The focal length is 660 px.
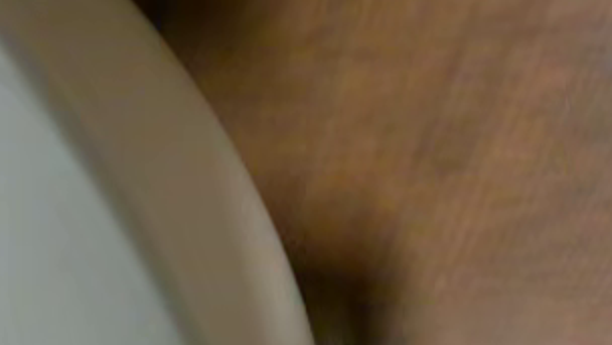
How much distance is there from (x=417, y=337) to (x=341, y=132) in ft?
0.11

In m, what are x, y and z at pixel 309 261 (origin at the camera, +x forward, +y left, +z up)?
(0.098, 0.000, -0.013)

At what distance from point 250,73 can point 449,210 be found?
33 mm

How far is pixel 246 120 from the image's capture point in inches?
3.68

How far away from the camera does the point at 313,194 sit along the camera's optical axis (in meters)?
0.09

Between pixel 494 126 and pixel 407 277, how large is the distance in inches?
1.00

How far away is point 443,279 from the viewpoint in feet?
0.30

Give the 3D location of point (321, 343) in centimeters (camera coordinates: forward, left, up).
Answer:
(10.2, -0.2, -2.6)

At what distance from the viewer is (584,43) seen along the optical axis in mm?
76

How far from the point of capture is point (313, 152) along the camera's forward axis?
9.2 centimetres

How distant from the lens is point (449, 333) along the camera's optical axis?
9.5cm

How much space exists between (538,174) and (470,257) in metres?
0.01

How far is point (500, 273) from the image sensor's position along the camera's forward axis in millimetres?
89

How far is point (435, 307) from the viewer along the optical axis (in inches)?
3.70

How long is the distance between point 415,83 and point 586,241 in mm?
30

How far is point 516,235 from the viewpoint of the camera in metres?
0.09

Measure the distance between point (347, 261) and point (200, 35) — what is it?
3.9 centimetres

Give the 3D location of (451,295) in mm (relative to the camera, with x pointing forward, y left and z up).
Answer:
(93, -20, -17)
